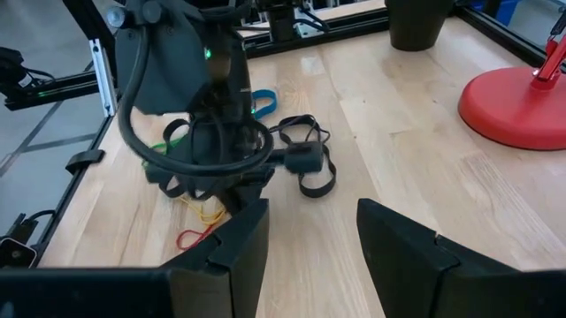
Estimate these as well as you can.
Query: Is the spot at column 492, row 80 out past 0.9 metres from the camera?
Result: no
Query: Work out which of the spot at column 466, row 85 and the spot at column 95, row 147 is closer to the camera.
Result: the spot at column 466, row 85
Query: camera to the spot at column 338, row 273 distance pls
Result: ~0.272 metres
Query: If I'm looking through this camera, how far away is the spot at column 163, row 23?
Result: ~0.176 metres
Query: What is the direct line distance between the spot at column 492, row 80 and the spot at column 512, row 250?
Result: ~0.239 metres
Query: What is the range offset of the spot at column 283, row 64 behind the spot at column 512, row 250?
Result: ~0.306 metres
